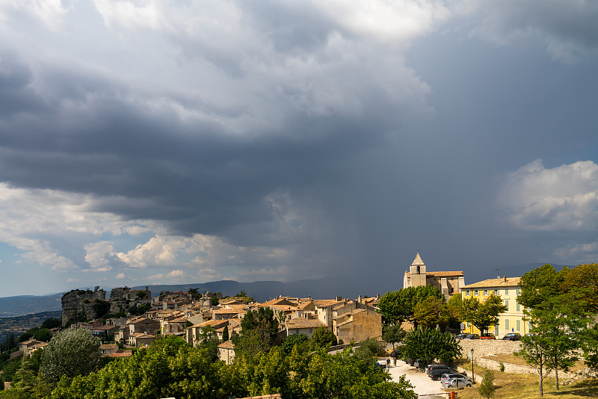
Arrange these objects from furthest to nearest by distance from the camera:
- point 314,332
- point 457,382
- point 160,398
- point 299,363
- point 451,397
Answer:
point 314,332
point 457,382
point 451,397
point 299,363
point 160,398

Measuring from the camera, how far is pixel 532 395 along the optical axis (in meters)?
35.0

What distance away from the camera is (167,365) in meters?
27.7

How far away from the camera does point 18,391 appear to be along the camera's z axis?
164 ft

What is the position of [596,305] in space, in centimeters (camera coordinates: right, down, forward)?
(3607, 1284, 5006)

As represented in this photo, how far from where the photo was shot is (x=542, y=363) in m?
37.9

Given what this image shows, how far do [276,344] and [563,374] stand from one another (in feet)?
142

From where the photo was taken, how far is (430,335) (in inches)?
2110

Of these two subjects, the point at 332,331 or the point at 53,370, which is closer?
the point at 53,370

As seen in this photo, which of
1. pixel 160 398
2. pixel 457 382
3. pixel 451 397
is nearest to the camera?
pixel 160 398

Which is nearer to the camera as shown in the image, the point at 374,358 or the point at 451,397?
the point at 451,397

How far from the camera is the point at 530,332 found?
1551 inches

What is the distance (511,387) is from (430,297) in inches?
1357

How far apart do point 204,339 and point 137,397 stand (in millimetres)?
55822

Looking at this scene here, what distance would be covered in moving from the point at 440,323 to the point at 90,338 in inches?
2239

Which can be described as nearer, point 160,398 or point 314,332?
point 160,398

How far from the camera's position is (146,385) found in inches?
1019

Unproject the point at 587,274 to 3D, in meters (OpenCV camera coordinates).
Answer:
(37.35, 9.71, 53.31)

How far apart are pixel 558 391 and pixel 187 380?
31.0 meters

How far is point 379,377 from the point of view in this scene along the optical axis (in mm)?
28500

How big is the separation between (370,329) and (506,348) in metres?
24.9

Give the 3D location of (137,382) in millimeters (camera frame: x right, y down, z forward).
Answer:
(-10413, 11759, 26531)

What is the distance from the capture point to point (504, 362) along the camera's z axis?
4766 cm
